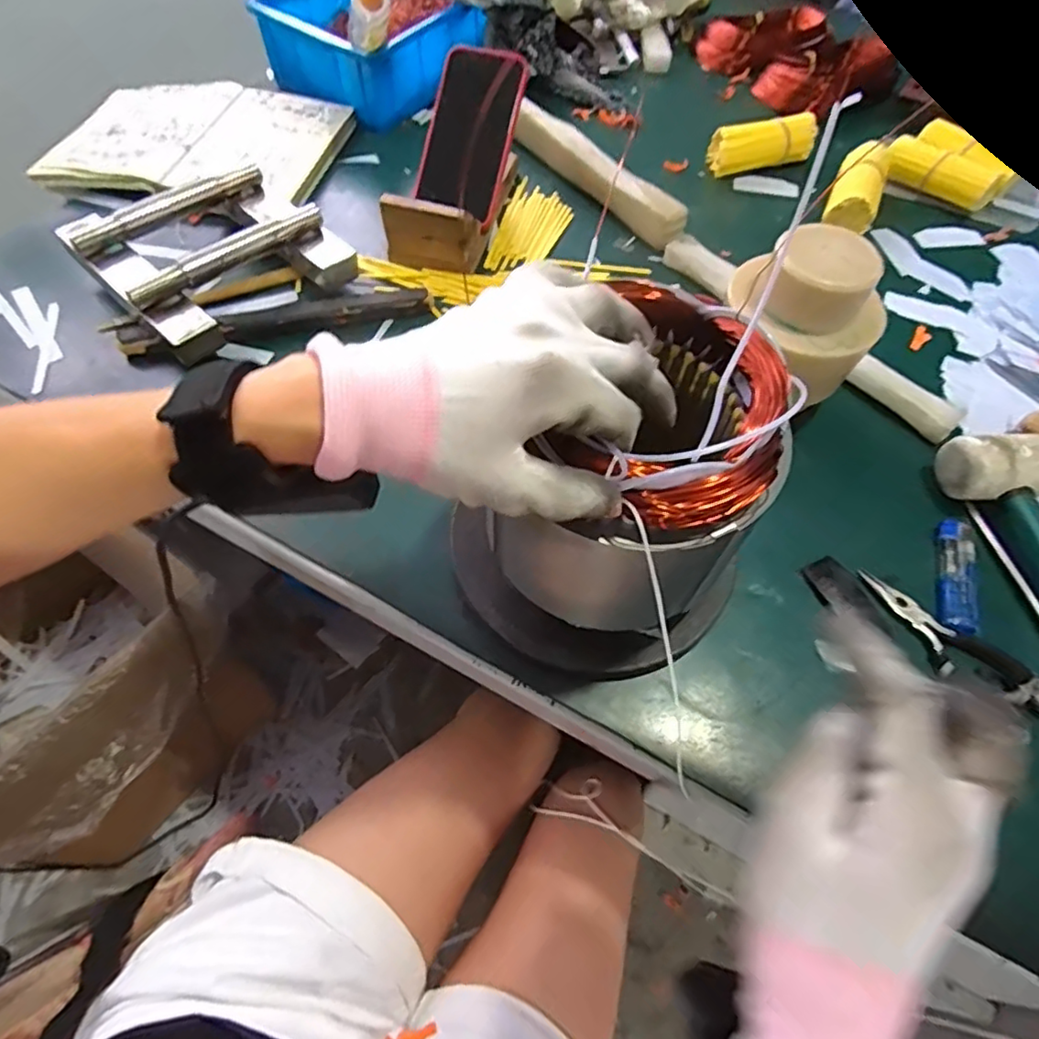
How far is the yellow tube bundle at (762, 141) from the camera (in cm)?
68.1
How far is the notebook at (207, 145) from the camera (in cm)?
67.0
